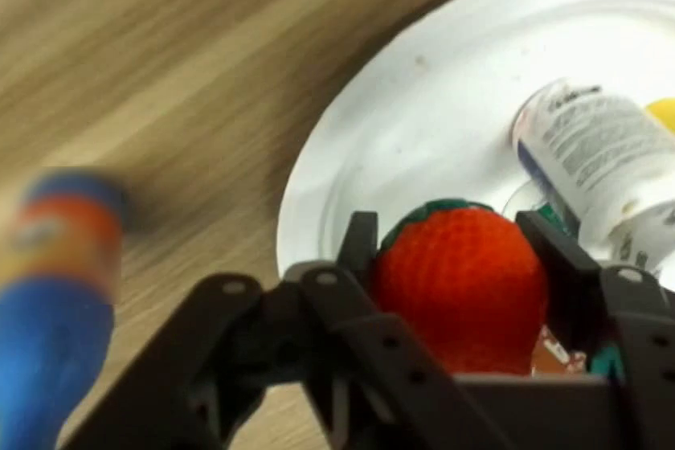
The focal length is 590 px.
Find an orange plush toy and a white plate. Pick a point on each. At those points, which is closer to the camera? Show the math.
Orange plush toy: pixel (460, 282), depth ≈ 14.3 cm
White plate: pixel (653, 18), depth ≈ 20.2 cm
Comparison: 14.3 < 20.2
Closer to the camera: orange plush toy
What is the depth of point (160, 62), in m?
0.186
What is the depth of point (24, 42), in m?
0.174
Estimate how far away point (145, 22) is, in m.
0.178
